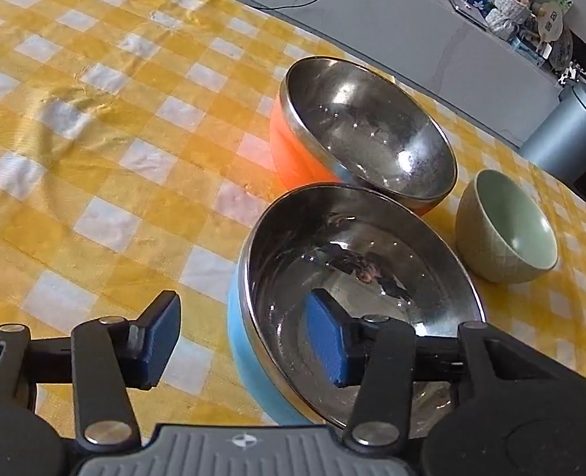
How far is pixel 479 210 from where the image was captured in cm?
29.1

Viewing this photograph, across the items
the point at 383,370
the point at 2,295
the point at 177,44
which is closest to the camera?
the point at 383,370

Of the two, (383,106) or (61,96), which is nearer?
(61,96)

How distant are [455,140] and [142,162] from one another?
0.329 meters

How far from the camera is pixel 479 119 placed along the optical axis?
1494mm

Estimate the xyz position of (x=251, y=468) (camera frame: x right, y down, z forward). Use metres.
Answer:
(-0.005, 0.031, 0.056)

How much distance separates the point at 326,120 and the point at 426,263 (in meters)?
0.114

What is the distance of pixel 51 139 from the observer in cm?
23.1

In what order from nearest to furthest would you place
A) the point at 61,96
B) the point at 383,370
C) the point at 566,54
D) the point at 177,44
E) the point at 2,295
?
1. the point at 383,370
2. the point at 2,295
3. the point at 61,96
4. the point at 177,44
5. the point at 566,54

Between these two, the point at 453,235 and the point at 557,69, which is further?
the point at 557,69

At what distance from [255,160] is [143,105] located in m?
0.083

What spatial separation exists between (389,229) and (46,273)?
16.5 centimetres

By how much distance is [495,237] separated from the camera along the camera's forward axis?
28.3 centimetres

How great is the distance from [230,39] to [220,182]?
0.575 ft

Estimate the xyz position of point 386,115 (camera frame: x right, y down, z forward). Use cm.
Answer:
(6.4, -8.1, 29.6)

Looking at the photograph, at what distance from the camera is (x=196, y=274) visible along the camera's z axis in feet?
0.747

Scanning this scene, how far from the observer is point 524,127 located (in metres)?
1.484

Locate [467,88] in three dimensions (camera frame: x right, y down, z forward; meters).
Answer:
(0.607, -0.491, 1.419)

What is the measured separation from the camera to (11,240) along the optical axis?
18.8cm

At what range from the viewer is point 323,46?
44.2cm

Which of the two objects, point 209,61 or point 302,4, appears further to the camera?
point 302,4

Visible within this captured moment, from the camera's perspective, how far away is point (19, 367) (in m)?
0.073

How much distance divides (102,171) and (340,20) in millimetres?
1280
